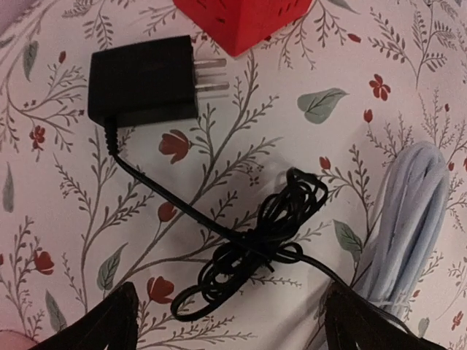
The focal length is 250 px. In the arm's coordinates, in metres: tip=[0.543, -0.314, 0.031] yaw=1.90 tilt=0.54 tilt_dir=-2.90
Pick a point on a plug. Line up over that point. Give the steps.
Plug: pixel (143, 83)
Spot straight below the gripper: (231, 297)
Offset right in the image ≈ -0.038 m
Offset up in the image ≈ 0.089 m
Image right, in the arm's axes = (cos(yaw), sin(yaw)) = (cos(1.90), sin(1.90)) = (-0.323, 0.946)
Image up, in the arm's axes = (-sin(yaw), cos(yaw)) = (-0.946, -0.323)
Move = offset right * image right + offset up * image up = -0.038 * (-0.323, 0.946) + 0.089 * (-0.946, -0.323) = (-0.072, -0.065) m
New position = tip + move = (0.543, -0.314) + (-0.072, -0.065) = (0.471, -0.379) m
Length of the move = sqrt((-0.072)^2 + (-0.065)^2) = 0.097 m
Already lined up (within 0.02 m)? 0.097 >= 0.02, so no
